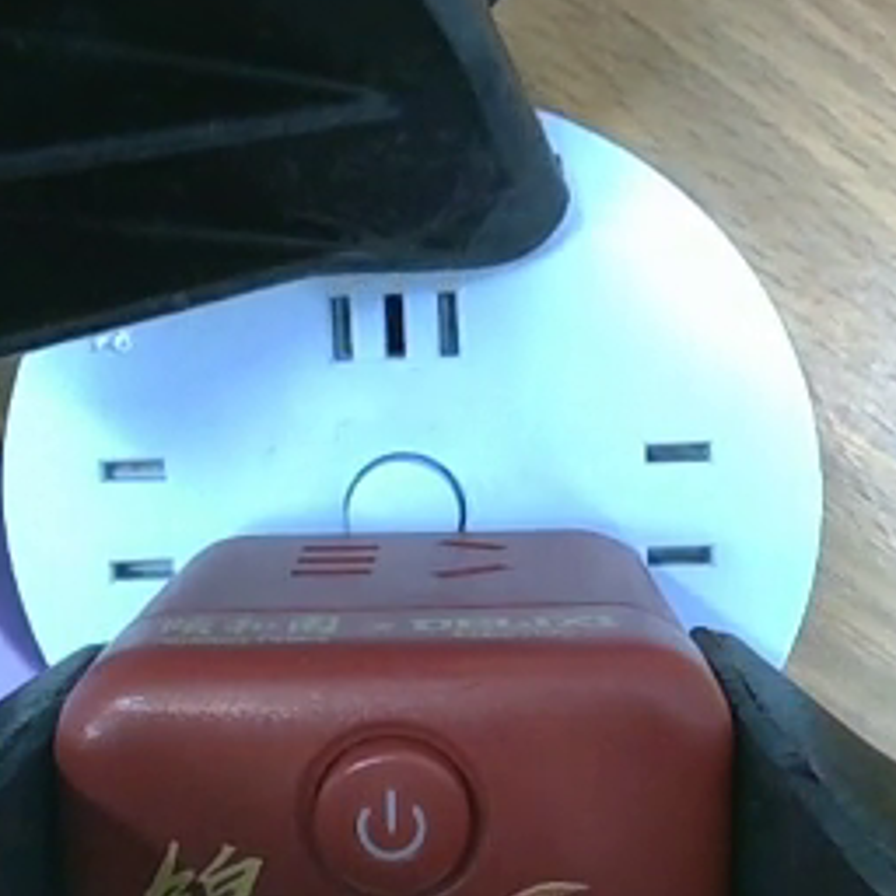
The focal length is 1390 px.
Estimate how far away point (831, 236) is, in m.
0.186
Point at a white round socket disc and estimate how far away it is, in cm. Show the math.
Position in the image: (603, 379)
Opposite edges: (15, 388), (803, 388)
Size in the image = 803 - 15 = 788 px
Actual size ≈ 9.2 cm
Distance = focal length × actual size / size in the image = 1390 × 9.2 / 788 = 16.2 cm
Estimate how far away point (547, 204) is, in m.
0.146
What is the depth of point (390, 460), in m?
0.162
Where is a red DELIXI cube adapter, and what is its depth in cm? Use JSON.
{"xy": [400, 782], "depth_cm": 10.8}
